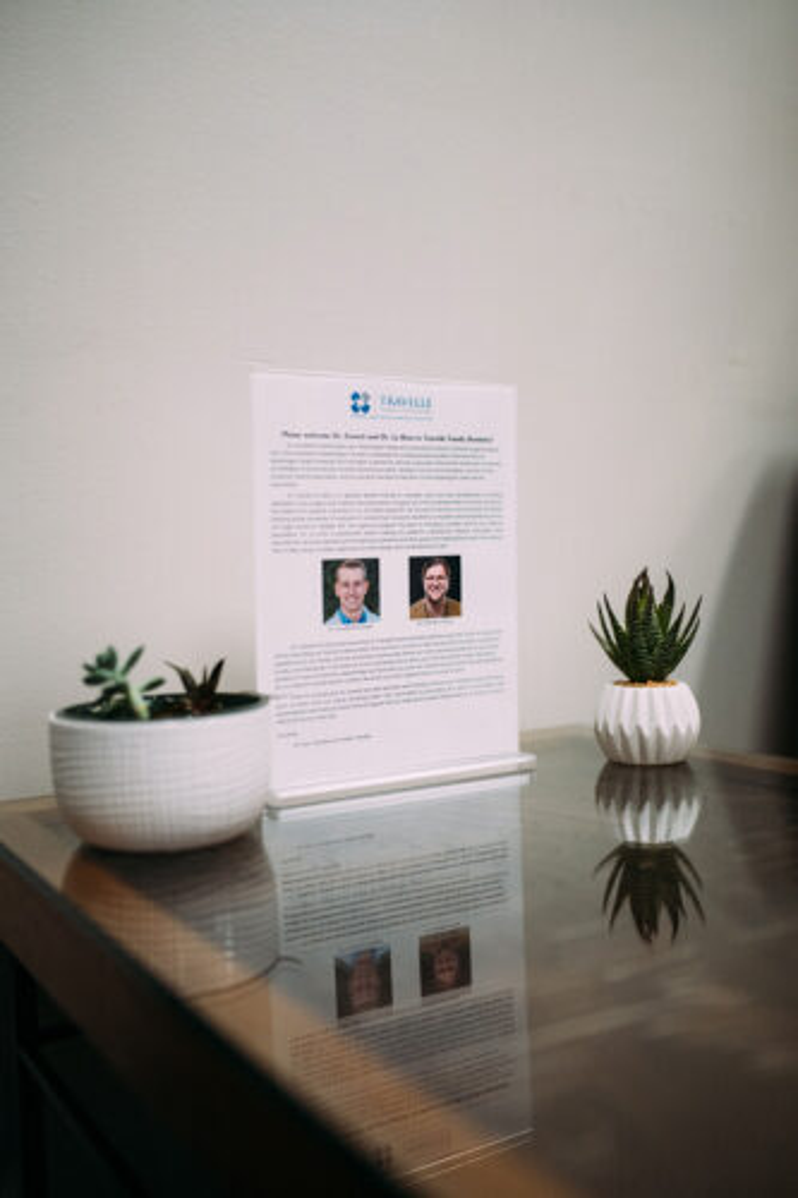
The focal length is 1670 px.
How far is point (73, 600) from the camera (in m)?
1.22
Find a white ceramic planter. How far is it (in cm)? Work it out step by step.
Position in the image: (161, 777)
Opposite edges: (53, 784), (267, 772)
Apparent size = sqrt((267 - 53)^2 + (784 - 772)^2) = 214 px
Physical size ≈ 12.8 cm
Depth = focal length * physical size / apparent size = 1670 * 12.8 / 214 = 99.9 cm
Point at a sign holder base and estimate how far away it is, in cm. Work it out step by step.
Position in the image: (403, 782)
Opposite edges: (267, 803), (535, 760)
Apparent size = sqrt((535 - 267)^2 + (803 - 760)^2) = 271 px
Physical size ≈ 19.7 cm
Depth = focal length * physical size / apparent size = 1670 * 19.7 / 271 = 121.4 cm
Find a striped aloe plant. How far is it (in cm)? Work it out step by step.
Position in the image: (648, 633)
Opposite edges: (624, 674), (672, 578)
Apparent size = sqrt((672 - 624)^2 + (674 - 578)^2) = 107 px
Physical size ≈ 8.1 cm
Depth = focal length * physical size / apparent size = 1670 * 8.1 / 107 = 126.4 cm
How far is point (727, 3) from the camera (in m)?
1.62
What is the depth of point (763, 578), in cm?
171.5
